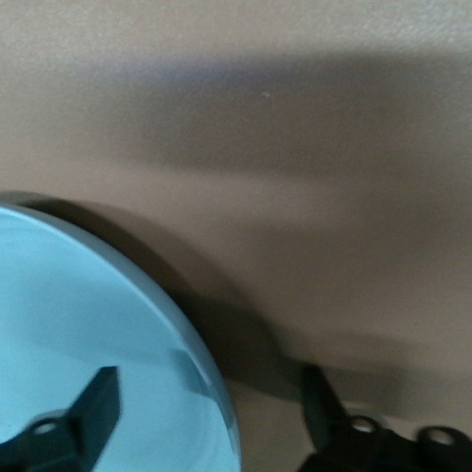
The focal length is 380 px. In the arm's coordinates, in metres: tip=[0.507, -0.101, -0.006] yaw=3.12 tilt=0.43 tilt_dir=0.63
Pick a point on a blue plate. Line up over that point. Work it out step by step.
Blue plate: pixel (37, 314)
Spot straight below the gripper: (211, 376)
Gap right in the image: about -0.088 m
Gap up in the image: about 0.015 m
Image right, in the arm's axes = (cos(yaw), sin(yaw)) = (cos(3.12), sin(3.12)) = (-1.000, 0.022)
Image up, in the arm's axes = (-sin(yaw), cos(yaw)) = (-0.022, -1.000)
Move = gap right * image right + gap up * image up = -0.088 * (-1.000, 0.022) + 0.015 * (-0.022, -1.000) = (0.088, -0.017) m
Goal = tip + move = (0.507, -0.101) + (0.088, -0.017) = (0.595, -0.118) m
Length of the move = sqrt(0.088^2 + (-0.017)^2) = 0.090 m
Lined up before moving (within 0.02 m)? 0.090 >= 0.02, so no
